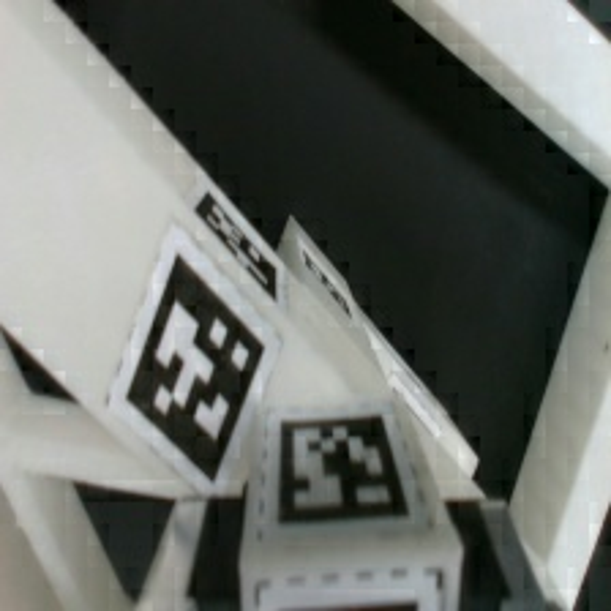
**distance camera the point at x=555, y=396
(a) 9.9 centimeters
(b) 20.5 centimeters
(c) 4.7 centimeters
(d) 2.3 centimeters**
b

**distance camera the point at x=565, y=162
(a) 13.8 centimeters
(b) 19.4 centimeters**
b

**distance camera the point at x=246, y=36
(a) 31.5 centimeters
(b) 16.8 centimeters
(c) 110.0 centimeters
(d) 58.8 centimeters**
b

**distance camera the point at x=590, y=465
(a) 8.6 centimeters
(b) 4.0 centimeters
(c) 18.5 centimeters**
c

